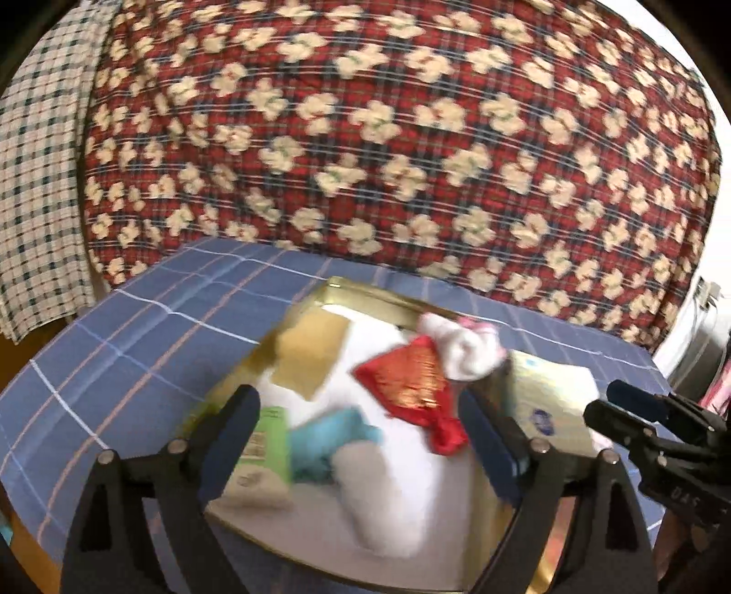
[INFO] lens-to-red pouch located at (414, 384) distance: 22.5 cm
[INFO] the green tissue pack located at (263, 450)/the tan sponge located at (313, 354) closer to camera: the green tissue pack
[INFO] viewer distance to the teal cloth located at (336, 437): 18.2 cm
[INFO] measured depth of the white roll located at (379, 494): 14.4 cm
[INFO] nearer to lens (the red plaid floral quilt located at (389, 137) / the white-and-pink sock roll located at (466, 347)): the white-and-pink sock roll
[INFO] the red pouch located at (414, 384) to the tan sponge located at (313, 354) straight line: 8.7 cm
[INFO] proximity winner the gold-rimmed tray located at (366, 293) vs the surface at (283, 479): the surface at (283, 479)
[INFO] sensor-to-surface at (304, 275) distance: 43.9 cm
